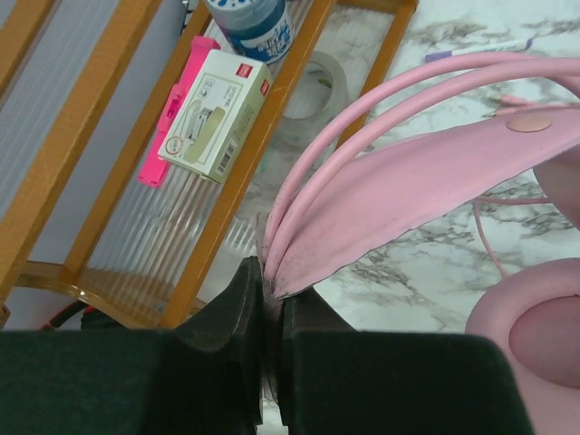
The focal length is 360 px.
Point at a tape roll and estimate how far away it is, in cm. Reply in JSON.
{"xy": [319, 99], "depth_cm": 44.2}
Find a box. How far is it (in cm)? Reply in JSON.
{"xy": [224, 100], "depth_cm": 30.9}
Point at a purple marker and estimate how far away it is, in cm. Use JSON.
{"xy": [522, 44], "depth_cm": 43.8}
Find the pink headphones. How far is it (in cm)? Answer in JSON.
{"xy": [365, 199], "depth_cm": 10.9}
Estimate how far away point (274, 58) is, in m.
0.34
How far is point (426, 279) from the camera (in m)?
0.41
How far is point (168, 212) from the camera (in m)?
0.39
